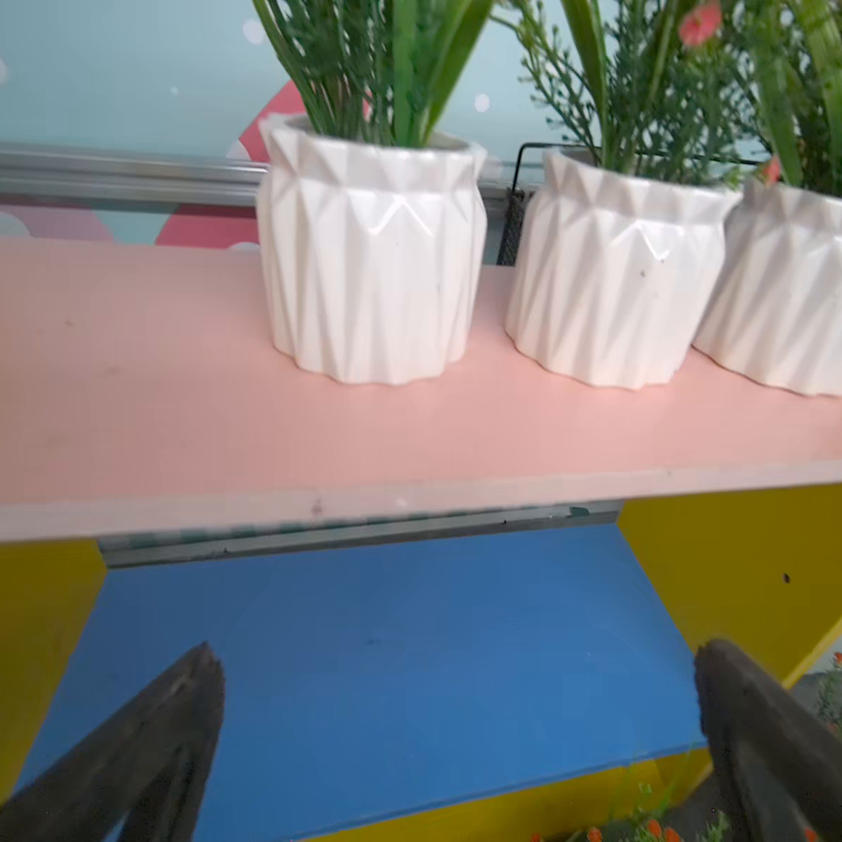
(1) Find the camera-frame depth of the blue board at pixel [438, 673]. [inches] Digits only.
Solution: 14.4
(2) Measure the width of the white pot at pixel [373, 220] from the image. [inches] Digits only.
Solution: 3.4
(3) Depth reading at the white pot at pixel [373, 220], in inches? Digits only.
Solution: 6.3
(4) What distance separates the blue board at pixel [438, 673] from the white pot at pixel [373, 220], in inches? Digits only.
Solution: 12.8
